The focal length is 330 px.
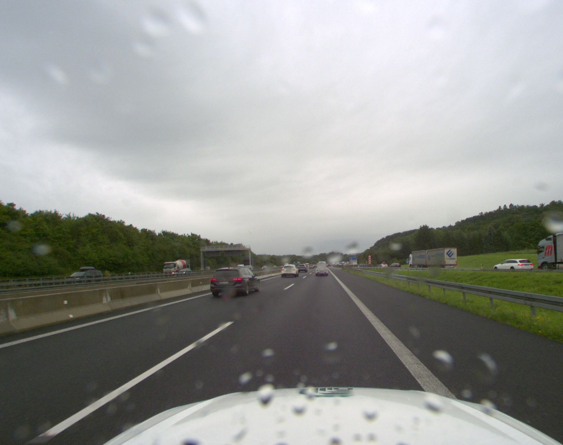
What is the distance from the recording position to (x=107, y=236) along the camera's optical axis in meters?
79.4

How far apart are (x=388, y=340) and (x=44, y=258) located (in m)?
65.3

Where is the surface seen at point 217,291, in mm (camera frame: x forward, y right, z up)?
(15484, -2841, -3179)

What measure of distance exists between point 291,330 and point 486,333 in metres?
4.28

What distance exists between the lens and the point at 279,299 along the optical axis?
14878 millimetres

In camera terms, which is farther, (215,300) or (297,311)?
(215,300)

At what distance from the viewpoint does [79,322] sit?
982cm

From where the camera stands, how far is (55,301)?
32.4 ft

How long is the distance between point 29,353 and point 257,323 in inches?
176

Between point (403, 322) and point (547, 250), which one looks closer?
point (403, 322)

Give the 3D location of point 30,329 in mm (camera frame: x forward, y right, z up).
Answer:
(8782, -6163, -2675)

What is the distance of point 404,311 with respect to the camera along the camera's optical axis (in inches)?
381

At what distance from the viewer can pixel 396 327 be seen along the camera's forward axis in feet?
24.1

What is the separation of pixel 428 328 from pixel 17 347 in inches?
336

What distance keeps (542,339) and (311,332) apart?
15.4 ft

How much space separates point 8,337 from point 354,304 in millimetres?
9657

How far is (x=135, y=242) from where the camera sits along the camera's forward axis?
83280 mm

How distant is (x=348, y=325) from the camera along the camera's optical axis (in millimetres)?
7838

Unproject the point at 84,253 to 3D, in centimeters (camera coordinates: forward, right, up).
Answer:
(6563, -3568, -601)

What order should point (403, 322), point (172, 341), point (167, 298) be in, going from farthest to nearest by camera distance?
point (167, 298) → point (403, 322) → point (172, 341)

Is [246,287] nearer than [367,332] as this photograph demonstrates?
No

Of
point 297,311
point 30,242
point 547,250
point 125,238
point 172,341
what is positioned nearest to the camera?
point 172,341

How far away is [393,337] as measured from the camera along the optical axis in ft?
20.8
